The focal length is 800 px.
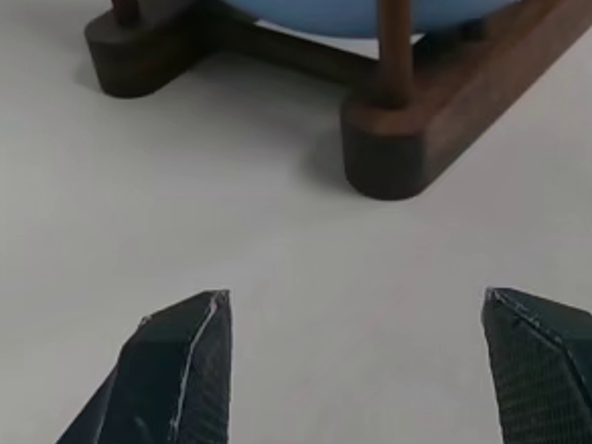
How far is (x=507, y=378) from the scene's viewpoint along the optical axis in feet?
0.312

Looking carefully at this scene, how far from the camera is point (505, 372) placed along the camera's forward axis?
0.316 feet

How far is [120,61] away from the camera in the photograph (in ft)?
0.809

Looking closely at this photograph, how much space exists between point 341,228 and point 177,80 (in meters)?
0.090

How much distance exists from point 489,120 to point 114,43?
11.3 cm

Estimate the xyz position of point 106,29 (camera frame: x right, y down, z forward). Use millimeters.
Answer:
(-59, -60, 250)

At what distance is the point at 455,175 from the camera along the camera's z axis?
0.211 m

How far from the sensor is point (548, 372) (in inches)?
3.14

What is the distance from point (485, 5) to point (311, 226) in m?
0.068

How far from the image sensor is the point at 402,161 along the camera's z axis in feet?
0.646

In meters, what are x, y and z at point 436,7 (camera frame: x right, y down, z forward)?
(0.033, -0.051, 0.192)

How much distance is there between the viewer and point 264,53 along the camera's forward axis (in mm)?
252

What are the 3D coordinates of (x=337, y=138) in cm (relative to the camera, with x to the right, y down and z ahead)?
(1.2, -2.3, 22.7)

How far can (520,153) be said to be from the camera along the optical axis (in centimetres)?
21.6

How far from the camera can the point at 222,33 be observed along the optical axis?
26.0cm

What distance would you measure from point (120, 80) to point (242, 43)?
0.040 m
